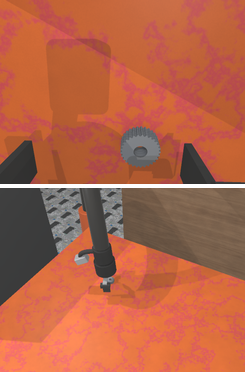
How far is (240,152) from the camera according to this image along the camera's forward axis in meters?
0.121

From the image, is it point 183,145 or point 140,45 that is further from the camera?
point 183,145

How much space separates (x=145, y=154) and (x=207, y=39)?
81mm

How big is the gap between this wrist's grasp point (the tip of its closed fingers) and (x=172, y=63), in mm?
68

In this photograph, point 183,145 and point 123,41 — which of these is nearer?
point 123,41

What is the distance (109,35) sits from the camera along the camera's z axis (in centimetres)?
9.6

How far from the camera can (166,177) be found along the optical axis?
0.131 m

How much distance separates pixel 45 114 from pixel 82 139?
3.1cm

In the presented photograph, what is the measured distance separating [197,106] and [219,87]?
18 mm

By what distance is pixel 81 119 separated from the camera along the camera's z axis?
116 millimetres

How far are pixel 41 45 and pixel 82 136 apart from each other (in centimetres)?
6.7

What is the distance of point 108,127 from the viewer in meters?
0.117

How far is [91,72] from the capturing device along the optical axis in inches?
4.08

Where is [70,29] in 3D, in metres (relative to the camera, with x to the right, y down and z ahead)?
(-0.030, -0.036, 0.095)

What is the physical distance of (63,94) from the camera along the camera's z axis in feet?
0.360

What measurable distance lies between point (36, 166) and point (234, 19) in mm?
167

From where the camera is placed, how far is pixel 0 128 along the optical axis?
0.395ft

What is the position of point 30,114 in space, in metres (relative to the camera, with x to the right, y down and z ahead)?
(-0.064, 0.016, 0.116)

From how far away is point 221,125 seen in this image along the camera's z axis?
0.373 feet

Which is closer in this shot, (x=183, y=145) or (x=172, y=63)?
(x=172, y=63)

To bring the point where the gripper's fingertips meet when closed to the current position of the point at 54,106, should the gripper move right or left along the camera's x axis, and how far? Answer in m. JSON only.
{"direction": "left", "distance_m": 0.037}

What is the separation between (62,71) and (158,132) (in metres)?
0.076

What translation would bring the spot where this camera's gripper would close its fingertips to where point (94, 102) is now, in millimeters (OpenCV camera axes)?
(-10, -32, 11)

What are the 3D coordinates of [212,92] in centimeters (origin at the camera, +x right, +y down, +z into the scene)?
(5.7, 0.0, 10.5)
